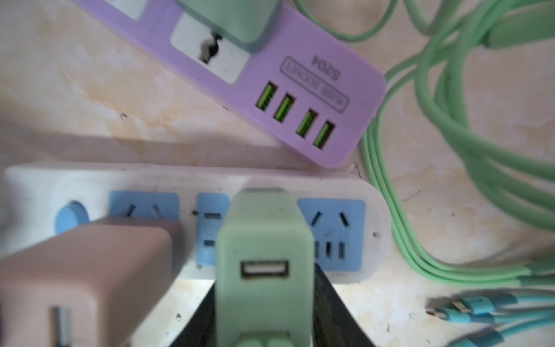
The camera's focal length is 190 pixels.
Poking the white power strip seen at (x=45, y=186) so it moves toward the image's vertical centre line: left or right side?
left

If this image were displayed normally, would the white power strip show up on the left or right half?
left

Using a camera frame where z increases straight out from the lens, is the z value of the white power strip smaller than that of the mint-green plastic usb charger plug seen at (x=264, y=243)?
no

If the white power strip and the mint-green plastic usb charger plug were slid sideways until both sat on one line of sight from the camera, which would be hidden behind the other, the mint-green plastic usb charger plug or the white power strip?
the white power strip

